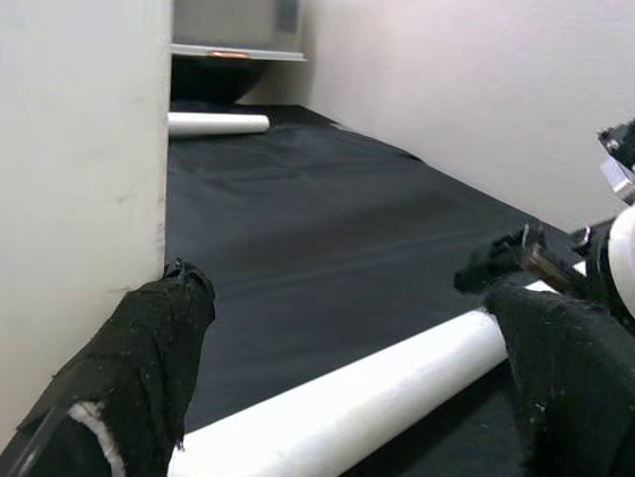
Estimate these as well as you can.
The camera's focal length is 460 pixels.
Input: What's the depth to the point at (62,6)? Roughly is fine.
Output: 7cm
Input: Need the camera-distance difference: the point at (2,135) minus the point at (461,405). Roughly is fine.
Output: -17cm
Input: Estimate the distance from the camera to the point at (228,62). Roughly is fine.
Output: 80cm
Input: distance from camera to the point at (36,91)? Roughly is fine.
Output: 7cm
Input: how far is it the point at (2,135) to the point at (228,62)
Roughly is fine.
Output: 80cm
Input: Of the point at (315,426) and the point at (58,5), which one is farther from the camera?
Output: the point at (315,426)
